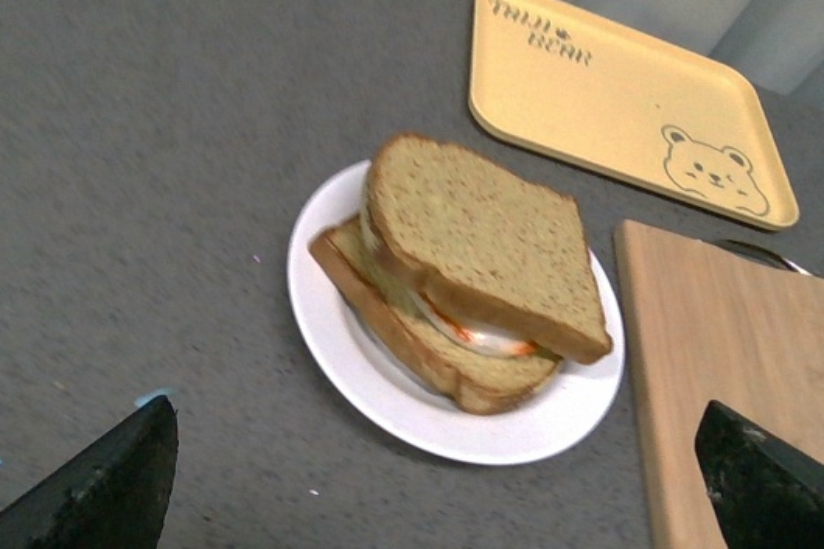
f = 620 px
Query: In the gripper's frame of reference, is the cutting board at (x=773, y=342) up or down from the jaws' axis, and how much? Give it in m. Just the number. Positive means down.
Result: +0.164
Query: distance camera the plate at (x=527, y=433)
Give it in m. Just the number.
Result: 0.313
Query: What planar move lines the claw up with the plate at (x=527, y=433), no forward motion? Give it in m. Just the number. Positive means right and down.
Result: (+0.068, +0.143)
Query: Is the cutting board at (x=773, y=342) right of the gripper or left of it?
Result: right
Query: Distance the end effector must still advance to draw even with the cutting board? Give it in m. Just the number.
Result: 0.274
